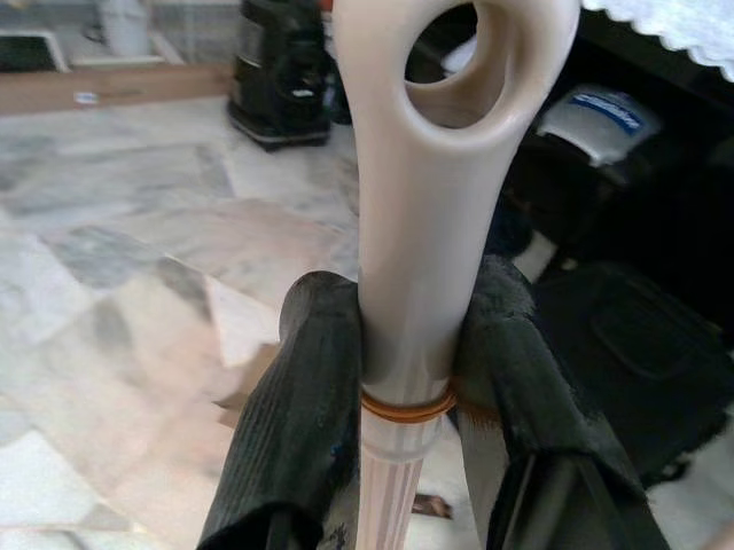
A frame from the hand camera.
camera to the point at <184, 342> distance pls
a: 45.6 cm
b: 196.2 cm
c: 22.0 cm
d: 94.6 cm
d
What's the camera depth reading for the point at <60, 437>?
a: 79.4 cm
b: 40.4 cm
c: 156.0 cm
a
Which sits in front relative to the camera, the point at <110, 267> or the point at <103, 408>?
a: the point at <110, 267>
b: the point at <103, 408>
b
